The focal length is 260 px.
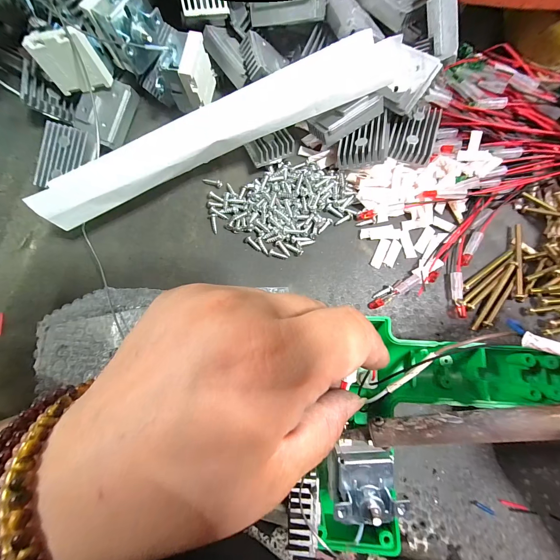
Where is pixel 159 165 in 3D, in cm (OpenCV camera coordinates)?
(-6.8, -6.5, 14.6)

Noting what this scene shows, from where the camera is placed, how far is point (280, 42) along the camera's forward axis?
8.17 inches

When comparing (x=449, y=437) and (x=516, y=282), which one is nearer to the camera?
(x=449, y=437)

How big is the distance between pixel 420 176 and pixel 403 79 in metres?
0.063

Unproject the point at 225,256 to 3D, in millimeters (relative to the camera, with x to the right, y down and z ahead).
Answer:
(-39, -17, 187)

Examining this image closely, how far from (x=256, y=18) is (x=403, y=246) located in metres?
0.187

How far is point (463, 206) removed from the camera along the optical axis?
199mm

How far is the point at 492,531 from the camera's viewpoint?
0.520 ft

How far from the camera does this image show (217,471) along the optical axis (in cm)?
6.9

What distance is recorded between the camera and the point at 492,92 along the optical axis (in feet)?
0.664

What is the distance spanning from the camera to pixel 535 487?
164 mm

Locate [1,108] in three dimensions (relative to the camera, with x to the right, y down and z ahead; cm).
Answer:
(-22.3, -13.7, 20.6)

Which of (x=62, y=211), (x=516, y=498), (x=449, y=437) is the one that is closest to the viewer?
(x=449, y=437)

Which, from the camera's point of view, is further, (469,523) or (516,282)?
(516,282)

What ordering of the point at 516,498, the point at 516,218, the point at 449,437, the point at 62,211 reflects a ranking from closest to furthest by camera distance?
1. the point at 449,437
2. the point at 62,211
3. the point at 516,498
4. the point at 516,218

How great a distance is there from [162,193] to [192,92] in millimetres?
70

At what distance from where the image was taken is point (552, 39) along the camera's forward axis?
7.96 inches

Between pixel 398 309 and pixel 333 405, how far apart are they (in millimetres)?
98

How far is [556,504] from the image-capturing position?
16.3 cm

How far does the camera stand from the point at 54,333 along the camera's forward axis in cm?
15.8

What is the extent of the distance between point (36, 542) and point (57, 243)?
17.6 centimetres

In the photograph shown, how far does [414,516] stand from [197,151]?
0.250 m
